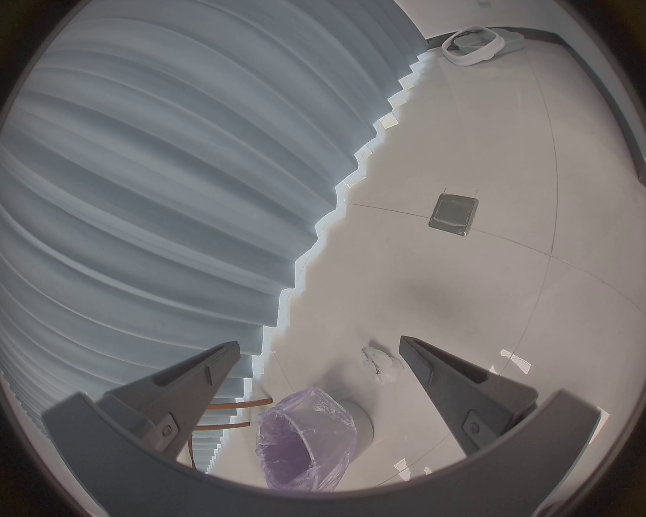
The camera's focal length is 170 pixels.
farther of the point at [463, 149] and the point at [431, 146]: The point at [431, 146]
camera-to-point at [430, 254] distance: 42.4 centimetres
the point at [348, 340] camera range: 52.4 centimetres
the point at [353, 279] observed depth: 59.5 centimetres
